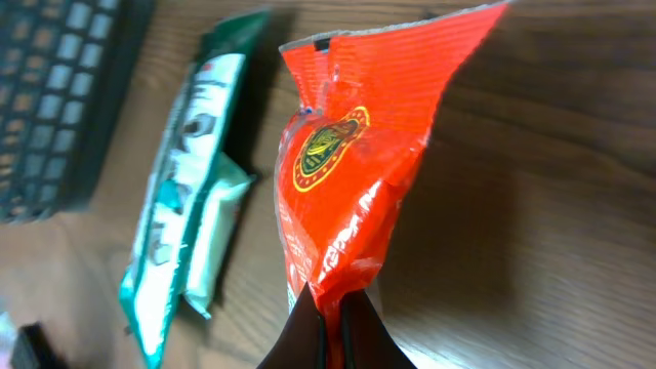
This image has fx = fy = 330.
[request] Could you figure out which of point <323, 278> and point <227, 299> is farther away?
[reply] point <227, 299>
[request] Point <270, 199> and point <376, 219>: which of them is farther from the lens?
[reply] point <270, 199>
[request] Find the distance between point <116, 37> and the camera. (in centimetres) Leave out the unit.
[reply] 40.2
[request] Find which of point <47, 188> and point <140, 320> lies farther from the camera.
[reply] point <47, 188>
